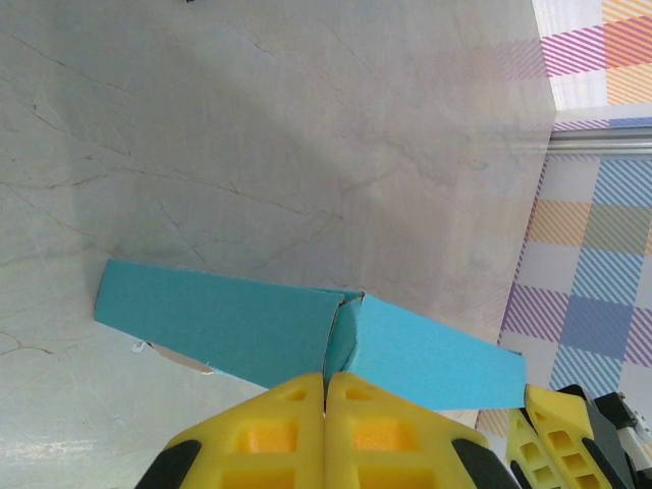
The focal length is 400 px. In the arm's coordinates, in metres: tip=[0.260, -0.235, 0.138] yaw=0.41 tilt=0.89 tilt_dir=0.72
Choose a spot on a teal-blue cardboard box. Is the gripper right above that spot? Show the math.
Teal-blue cardboard box: at (266, 333)
Where the gripper would land: (109, 294)
Gap right in the image ≈ 0.014 m
Gap up in the image ≈ 0.002 m
Image right, in the arm's axes = (cos(yaw), sin(yaw)) = (cos(0.41), sin(0.41)) = (0.917, 0.399)
Image up, in the arm's axes = (-sin(yaw), cos(yaw)) = (-0.399, 0.917)
Move = gap right · image right + gap up · image up = 0.014 · (0.917, 0.399) + 0.002 · (-0.399, 0.917) = (0.012, 0.007) m
Goal = tip + move = (0.260, -0.235) + (0.012, 0.007) = (0.272, -0.228) m
Length of the move = √(0.012² + 0.007²) = 0.014 m
Lined up (within 0.02 m)? 0.014 < 0.02, so yes
